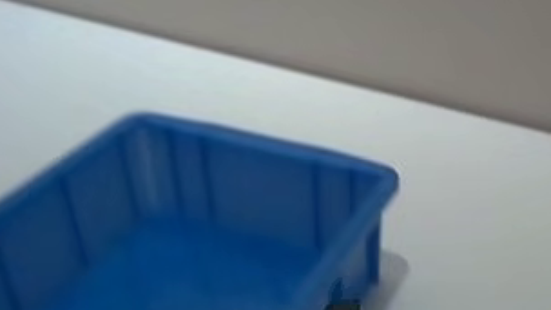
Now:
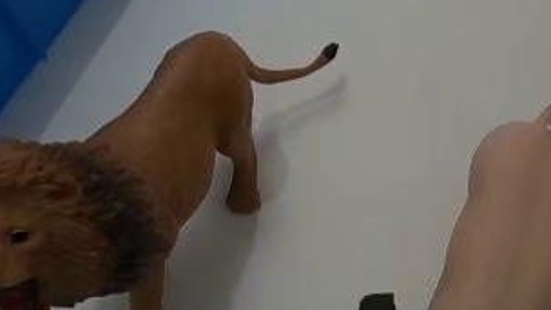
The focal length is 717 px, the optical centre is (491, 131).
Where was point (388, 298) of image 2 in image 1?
out of view
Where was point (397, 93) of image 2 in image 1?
out of view
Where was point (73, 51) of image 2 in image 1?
out of view
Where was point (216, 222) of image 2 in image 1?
out of view
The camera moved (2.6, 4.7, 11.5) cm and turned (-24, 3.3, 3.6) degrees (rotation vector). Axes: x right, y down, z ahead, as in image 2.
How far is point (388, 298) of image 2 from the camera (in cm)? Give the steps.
Same point in image 1: out of view, so can't triangulate
Depth ≈ 17.2 cm
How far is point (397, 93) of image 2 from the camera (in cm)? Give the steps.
Same point in image 1: out of view, so can't triangulate
Depth ≈ 23.2 cm
